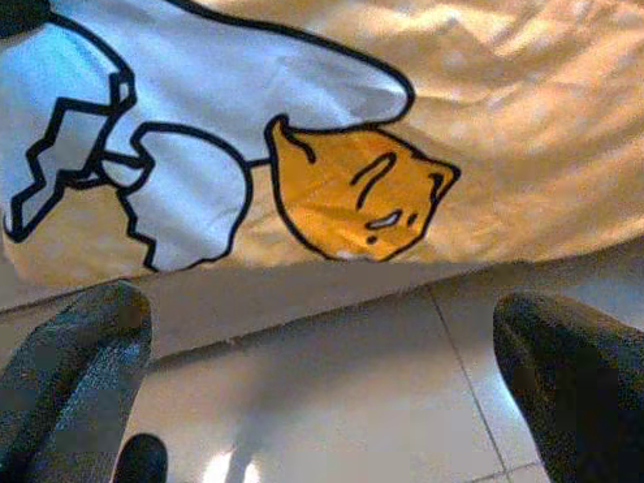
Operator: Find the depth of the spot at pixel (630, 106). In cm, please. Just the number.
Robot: 35.8
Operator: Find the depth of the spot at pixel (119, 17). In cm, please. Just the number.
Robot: 25.2
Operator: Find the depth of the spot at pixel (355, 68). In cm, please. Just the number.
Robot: 30.8
